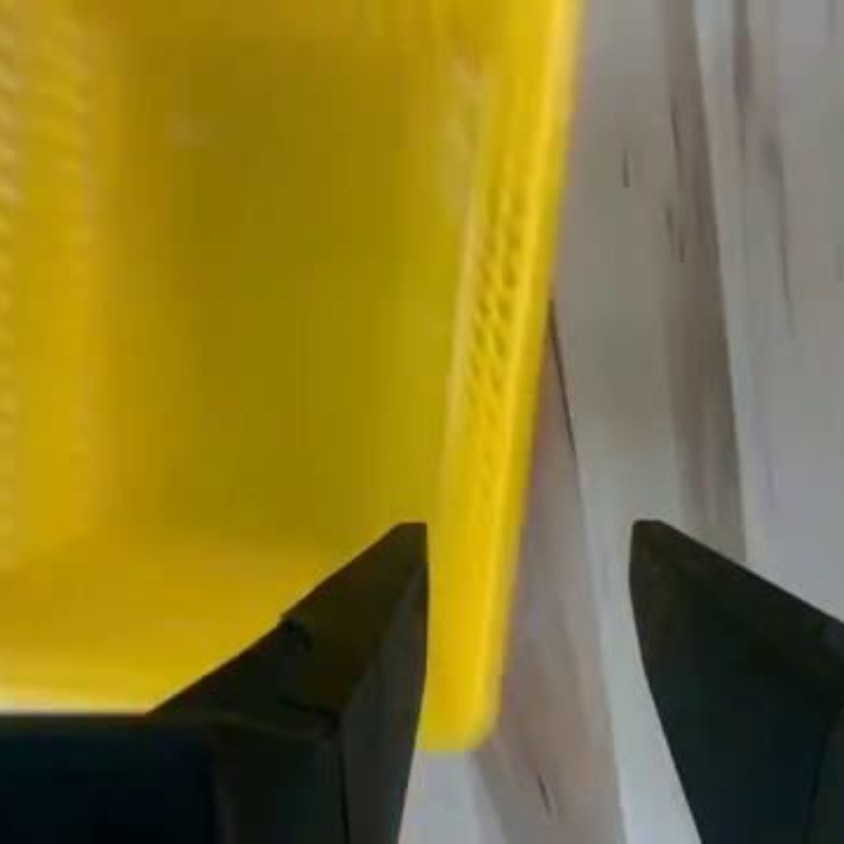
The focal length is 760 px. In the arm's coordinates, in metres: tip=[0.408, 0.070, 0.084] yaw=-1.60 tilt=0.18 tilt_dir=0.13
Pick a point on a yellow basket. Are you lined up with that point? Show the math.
Yellow basket: pixel (221, 188)
Going straight down, the gripper lands at: (520, 438)
Offset right in the image ~ -0.074 m
Offset up in the image ~ 0.065 m
Image right, in the arm's axes = (cos(yaw), sin(yaw)) = (cos(-1.60), sin(-1.60)) = (-0.029, -1.000)
Image up, in the arm's axes = (-sin(yaw), cos(yaw)) = (1.000, -0.029)
Move = offset right * image right + offset up * image up = -0.074 * (-0.029, -1.000) + 0.065 * (1.000, -0.029) = (0.067, 0.072) m
New position = tip + move = (0.408, 0.070) + (0.067, 0.072) = (0.475, 0.142) m
Length of the move = sqrt(0.067**2 + 0.072**2) = 0.098 m
Lined up (within 0.02 m)? 0.098 >= 0.02, so no
